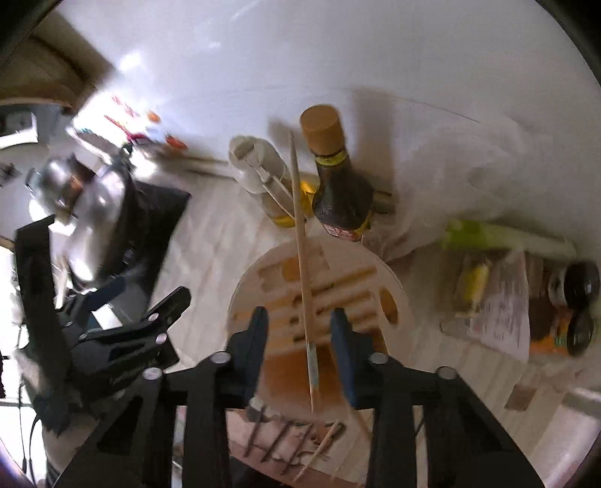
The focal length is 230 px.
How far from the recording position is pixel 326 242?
169 millimetres

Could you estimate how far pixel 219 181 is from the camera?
467 mm

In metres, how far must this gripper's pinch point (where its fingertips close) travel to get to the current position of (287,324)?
0.040

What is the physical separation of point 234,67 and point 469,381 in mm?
515

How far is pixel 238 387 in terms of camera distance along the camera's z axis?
0.228ft

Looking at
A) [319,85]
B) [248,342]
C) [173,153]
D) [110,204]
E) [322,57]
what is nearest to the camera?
[248,342]

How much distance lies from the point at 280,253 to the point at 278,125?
0.564 ft

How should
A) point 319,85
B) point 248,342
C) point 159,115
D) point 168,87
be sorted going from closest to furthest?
point 248,342, point 319,85, point 168,87, point 159,115

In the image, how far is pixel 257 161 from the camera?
24.3cm

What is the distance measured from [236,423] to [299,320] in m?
0.348

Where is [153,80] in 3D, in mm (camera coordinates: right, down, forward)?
(-192, -229, 194)

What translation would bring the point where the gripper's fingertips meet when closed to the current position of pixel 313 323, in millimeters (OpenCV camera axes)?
(9, 12, 30)

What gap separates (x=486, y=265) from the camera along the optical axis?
0.173 meters

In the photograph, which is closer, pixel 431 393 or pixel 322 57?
pixel 431 393

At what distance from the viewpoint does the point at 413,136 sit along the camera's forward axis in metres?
0.177

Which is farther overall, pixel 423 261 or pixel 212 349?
pixel 212 349

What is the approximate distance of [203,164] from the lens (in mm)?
453

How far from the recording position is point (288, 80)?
0.553 feet

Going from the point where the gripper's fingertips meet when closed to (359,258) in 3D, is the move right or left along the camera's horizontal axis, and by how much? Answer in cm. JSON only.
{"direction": "right", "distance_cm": 4.2}

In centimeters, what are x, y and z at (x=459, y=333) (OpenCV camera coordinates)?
(24.5, 12.1, 27.9)

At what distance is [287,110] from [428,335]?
354 millimetres

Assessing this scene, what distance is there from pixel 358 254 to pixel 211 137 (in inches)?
12.71

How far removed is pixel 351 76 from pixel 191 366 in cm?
51.7

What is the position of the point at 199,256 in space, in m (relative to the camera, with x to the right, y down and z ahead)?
(-0.201, 0.002, 0.440)

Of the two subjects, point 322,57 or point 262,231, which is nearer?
point 322,57

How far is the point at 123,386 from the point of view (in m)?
0.089

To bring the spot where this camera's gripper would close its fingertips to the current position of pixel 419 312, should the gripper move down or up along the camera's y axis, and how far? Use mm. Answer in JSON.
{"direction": "down", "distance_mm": 49}
